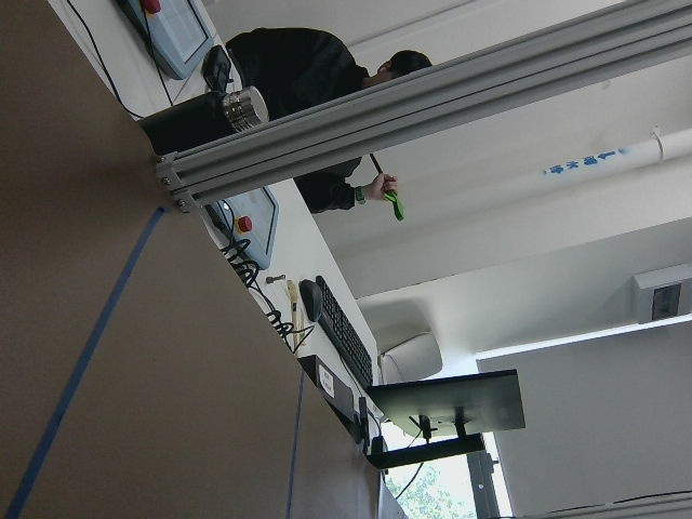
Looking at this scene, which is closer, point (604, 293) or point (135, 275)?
point (135, 275)

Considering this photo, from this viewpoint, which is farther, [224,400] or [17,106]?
[224,400]

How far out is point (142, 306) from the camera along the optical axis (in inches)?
19.63

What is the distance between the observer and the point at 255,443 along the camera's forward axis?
2.107 feet

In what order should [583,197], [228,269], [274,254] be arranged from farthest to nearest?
[583,197]
[274,254]
[228,269]

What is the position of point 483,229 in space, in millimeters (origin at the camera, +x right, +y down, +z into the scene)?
(693, -165, 2539)

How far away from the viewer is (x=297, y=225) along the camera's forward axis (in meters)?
1.346

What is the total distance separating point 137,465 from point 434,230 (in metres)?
2.328

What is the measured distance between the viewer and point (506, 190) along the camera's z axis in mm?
2515

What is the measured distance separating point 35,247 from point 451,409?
0.985 m

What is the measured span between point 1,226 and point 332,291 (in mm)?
1149

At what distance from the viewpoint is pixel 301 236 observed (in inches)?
53.34

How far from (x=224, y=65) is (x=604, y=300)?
7.391ft

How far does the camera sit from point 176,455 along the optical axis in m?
0.492

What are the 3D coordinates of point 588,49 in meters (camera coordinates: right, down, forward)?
(0.229, -0.202, 0.474)

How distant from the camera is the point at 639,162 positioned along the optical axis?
235.9 cm

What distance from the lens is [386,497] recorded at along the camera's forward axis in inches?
44.44

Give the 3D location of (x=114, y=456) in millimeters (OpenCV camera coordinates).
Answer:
(-193, 162, 417)

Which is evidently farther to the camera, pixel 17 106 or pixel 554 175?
pixel 554 175

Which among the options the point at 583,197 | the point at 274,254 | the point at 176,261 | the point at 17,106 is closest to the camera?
the point at 17,106

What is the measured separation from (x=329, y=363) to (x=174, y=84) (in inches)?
30.15

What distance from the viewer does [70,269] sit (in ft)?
1.387

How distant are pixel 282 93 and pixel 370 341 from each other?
2.908 feet
